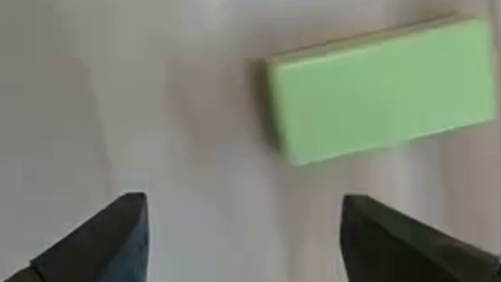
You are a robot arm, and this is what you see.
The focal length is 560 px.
Q1. Need the small green block's length.
A1. 2.6in

Q2. Quick one: depth of the small green block?
A2. 6.1in

Q3. Edge to edge, how wide is the small green block?
A3. 1.3in

